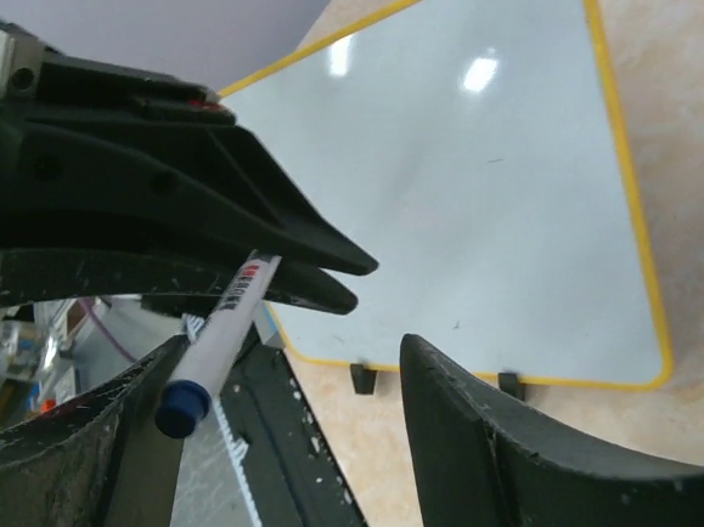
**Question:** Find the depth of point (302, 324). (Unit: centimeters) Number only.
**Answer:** 53

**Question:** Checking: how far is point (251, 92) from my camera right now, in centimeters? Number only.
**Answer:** 40

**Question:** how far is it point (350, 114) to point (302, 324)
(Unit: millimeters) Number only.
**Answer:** 234

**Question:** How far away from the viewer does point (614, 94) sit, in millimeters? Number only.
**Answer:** 276

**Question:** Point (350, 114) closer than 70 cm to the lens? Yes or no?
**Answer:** Yes

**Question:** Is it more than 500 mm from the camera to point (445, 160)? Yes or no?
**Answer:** No

